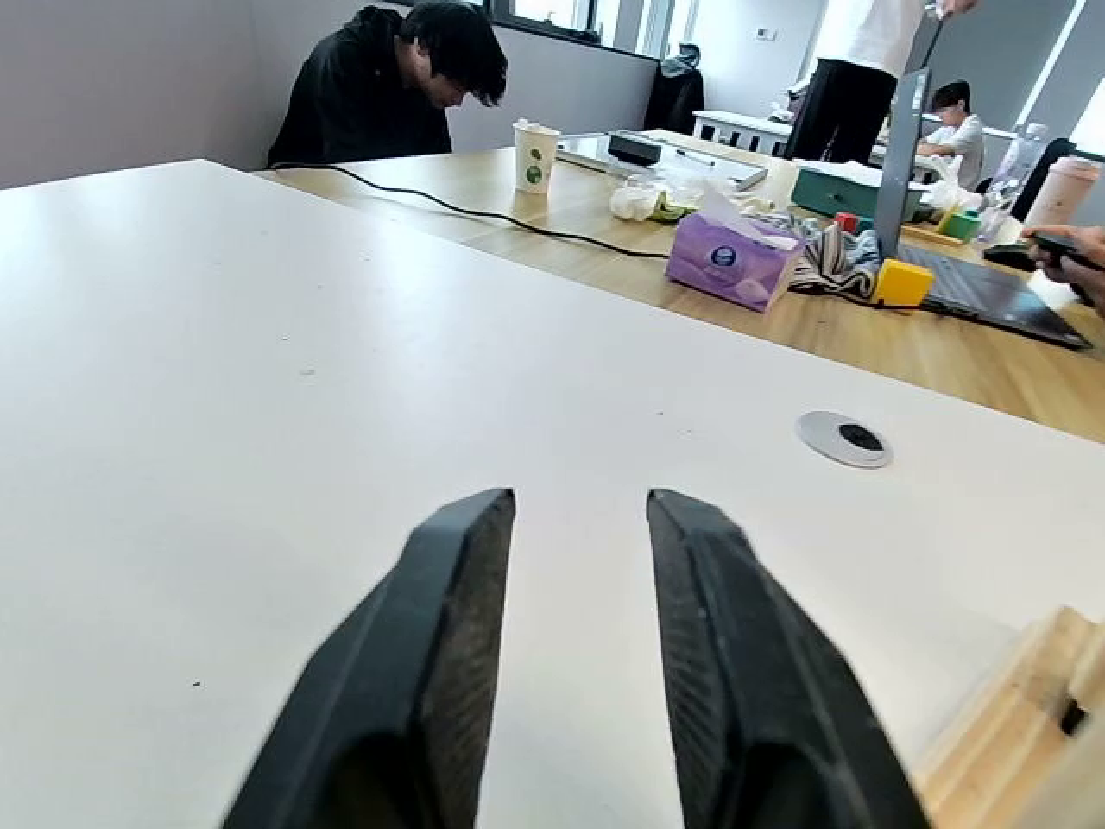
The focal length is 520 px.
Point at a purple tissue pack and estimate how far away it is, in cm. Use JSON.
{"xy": [734, 258], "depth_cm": 50.3}
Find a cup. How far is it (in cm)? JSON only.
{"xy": [536, 142], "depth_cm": 71.3}
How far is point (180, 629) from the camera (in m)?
0.17
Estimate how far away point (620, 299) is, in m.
0.45
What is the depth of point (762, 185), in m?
1.02
